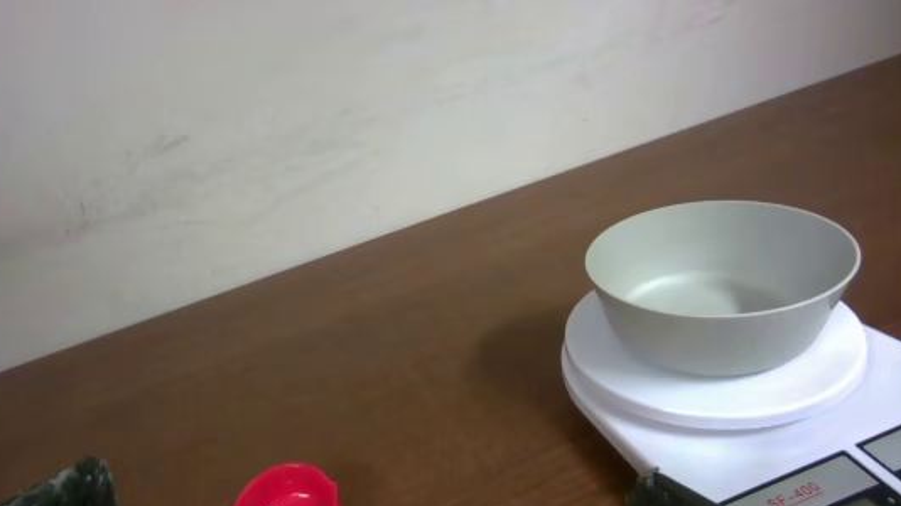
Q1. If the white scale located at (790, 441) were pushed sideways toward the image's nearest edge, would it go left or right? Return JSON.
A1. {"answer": "right"}

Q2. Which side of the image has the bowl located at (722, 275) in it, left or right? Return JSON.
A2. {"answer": "right"}

